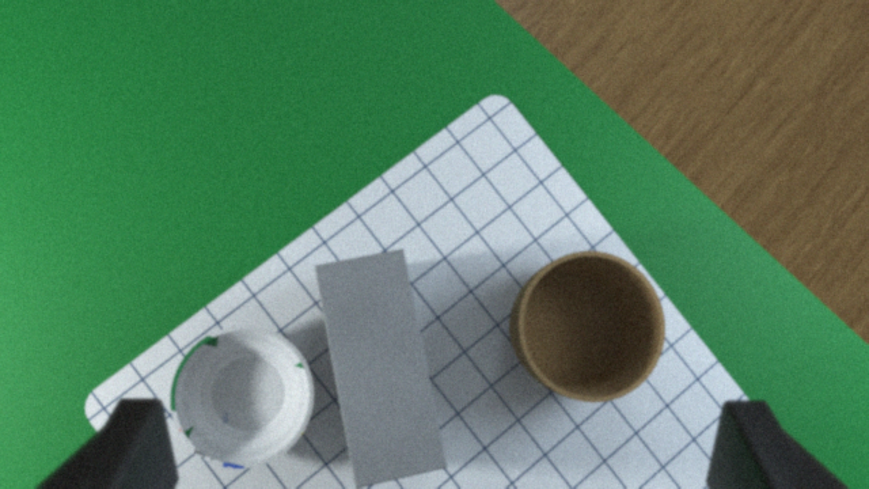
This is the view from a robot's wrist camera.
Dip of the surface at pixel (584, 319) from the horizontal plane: 0 degrees
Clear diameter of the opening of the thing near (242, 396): 0.089 m
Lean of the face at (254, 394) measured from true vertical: 90 degrees
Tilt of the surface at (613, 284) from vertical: 9 degrees
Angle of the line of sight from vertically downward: 10 degrees
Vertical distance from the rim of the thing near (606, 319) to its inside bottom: 0.059 m
